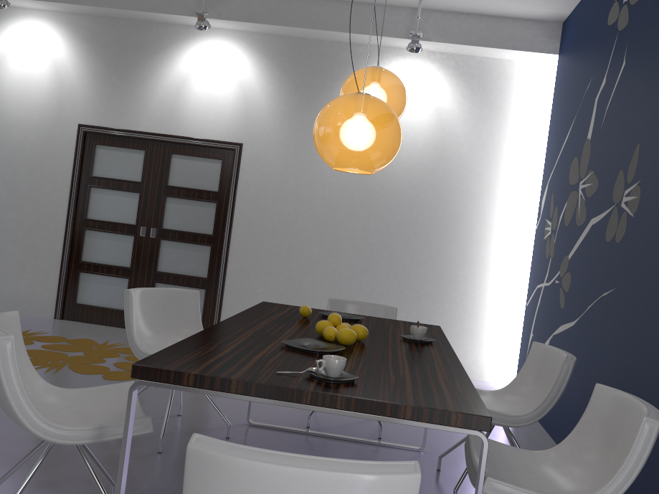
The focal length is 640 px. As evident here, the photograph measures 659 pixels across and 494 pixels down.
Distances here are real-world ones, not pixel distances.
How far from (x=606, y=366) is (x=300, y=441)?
1856mm

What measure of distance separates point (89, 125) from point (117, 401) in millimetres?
4761

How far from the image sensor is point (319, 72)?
6435mm

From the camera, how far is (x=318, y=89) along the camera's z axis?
6440 millimetres

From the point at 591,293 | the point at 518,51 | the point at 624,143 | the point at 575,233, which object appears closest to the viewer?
the point at 624,143

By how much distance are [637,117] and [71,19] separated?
18.5ft

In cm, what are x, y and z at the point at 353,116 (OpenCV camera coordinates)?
(9, -49, 238)

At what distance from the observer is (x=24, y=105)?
6.74 meters

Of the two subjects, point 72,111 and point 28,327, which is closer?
point 28,327

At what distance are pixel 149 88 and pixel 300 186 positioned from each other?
74.0 inches

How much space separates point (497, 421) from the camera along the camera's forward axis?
3.15m

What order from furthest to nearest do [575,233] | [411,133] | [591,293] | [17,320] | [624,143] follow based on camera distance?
1. [411,133]
2. [575,233]
3. [591,293]
4. [624,143]
5. [17,320]

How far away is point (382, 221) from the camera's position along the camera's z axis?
639 cm

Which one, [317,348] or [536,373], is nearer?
[317,348]

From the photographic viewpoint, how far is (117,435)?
2287mm

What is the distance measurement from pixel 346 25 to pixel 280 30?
68 cm

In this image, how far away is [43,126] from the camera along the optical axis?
6724mm

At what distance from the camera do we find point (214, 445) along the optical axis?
4.39 feet

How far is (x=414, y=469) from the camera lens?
1352mm

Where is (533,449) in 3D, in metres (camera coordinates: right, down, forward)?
(1.37, 1.36, 4.25)

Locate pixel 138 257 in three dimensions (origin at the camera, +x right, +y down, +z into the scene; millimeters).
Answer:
(-1984, 104, 6659)

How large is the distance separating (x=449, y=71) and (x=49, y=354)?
4482 millimetres

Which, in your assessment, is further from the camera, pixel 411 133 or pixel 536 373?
pixel 411 133
